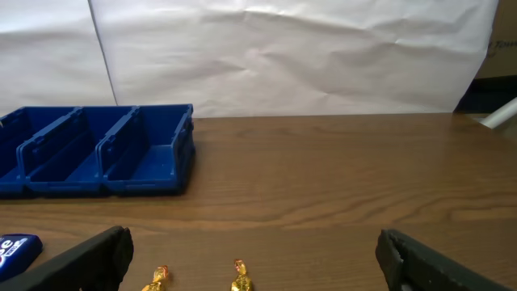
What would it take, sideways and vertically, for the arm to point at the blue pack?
left: 24.8 cm / down: 14.5 cm
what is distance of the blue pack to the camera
27.3 cm
